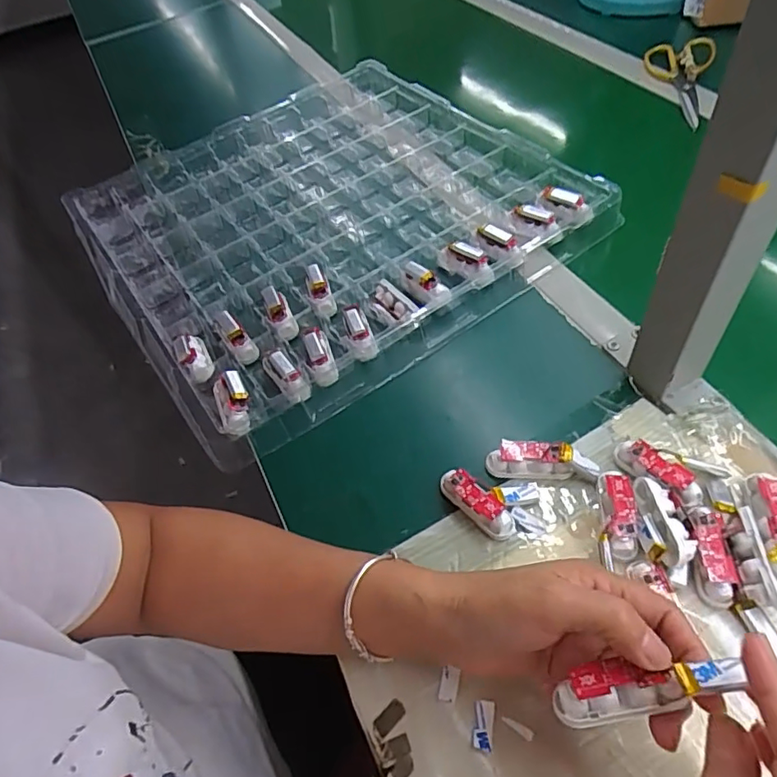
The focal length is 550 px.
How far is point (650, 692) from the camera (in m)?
0.245
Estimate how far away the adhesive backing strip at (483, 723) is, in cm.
31.2
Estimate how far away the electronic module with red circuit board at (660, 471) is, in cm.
38.0
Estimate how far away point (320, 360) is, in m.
0.473
